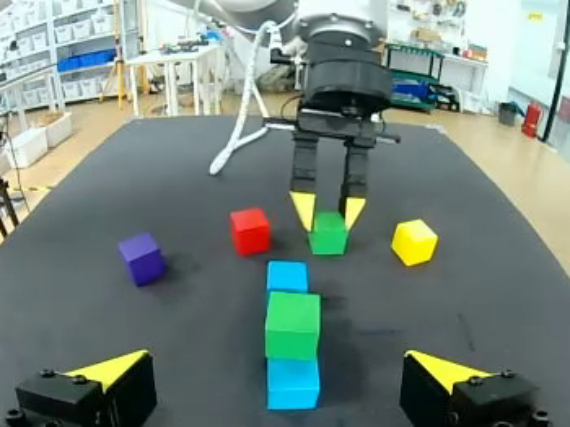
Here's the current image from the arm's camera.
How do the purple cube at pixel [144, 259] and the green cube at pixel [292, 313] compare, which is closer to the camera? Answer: The green cube.
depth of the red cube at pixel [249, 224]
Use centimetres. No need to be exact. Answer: ~31 cm.
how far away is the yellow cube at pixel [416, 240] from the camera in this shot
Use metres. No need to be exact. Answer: ~0.31 m.
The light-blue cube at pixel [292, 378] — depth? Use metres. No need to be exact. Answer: ~0.19 m.
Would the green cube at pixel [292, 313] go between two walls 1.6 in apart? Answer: Yes.
